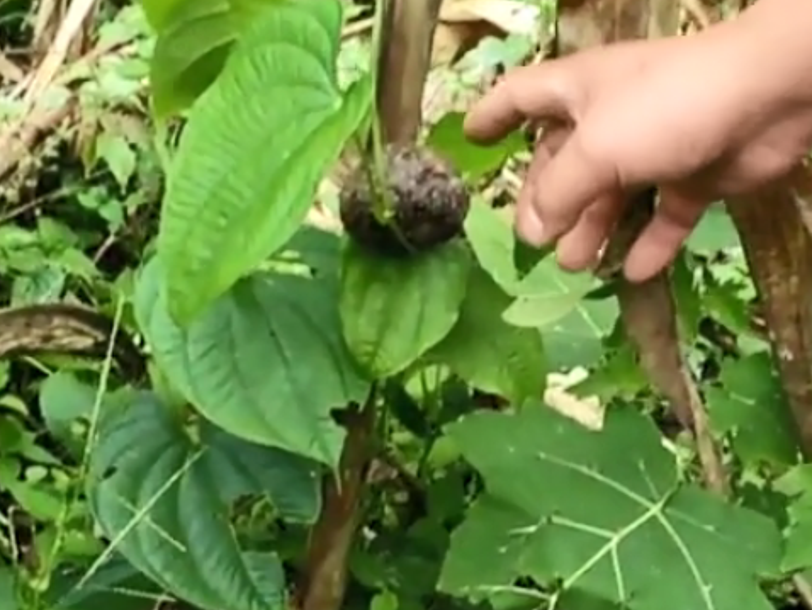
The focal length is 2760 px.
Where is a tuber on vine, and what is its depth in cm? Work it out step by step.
Pixel: (405, 203)
Endpoints: (342, 213), (469, 192)
Apparent span = √((469 - 342)² + (213 - 192)²) = 129 px
Physical span ≈ 5.1 cm
Distance = focal length × physical span / apparent span = 2760 × 5.1 / 129 = 109.1 cm
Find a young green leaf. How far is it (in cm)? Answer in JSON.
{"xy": [624, 570], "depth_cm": 107.4}
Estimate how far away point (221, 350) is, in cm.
113.1
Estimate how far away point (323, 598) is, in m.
1.224
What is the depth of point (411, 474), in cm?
130.0
